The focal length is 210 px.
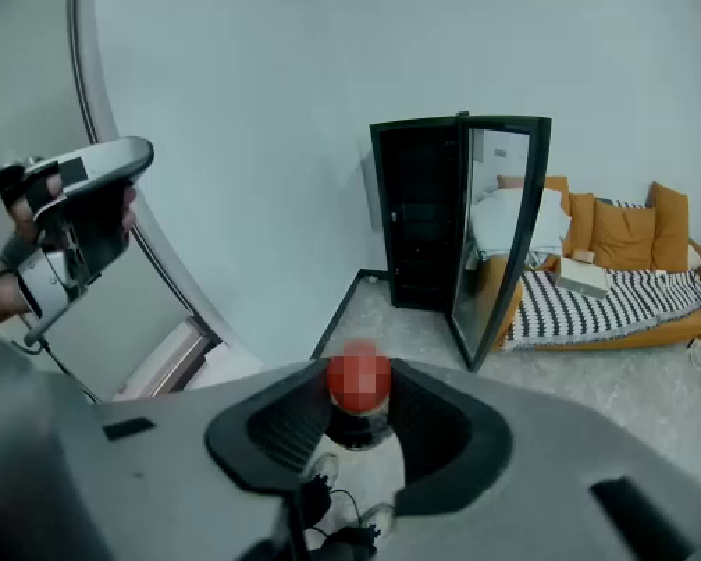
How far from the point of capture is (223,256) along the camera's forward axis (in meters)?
0.565

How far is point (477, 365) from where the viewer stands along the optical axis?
2.776 feet

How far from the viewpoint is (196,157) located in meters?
0.421

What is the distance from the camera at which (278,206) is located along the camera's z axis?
0.727 m

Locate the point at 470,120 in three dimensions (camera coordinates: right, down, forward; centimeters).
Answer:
(39.3, -51.6, 51.1)

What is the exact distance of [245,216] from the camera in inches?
23.90

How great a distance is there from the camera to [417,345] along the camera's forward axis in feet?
3.711

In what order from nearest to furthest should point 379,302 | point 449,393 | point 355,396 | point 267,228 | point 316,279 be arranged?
point 449,393
point 355,396
point 267,228
point 316,279
point 379,302

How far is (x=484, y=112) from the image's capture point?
0.703 meters

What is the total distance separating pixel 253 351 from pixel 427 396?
0.780 metres

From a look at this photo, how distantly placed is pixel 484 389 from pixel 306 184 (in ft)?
3.034

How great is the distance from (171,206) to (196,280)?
204 mm

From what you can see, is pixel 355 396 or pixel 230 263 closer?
pixel 355 396

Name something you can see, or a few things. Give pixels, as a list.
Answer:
- black fridge (424, 213)
- drink (359, 435)

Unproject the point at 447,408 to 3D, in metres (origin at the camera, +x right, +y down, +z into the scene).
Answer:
(0.034, 0.046, 0.065)

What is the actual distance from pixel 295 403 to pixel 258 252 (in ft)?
2.235

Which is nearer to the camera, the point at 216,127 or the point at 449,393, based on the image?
the point at 449,393

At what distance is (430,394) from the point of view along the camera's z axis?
0.242 feet
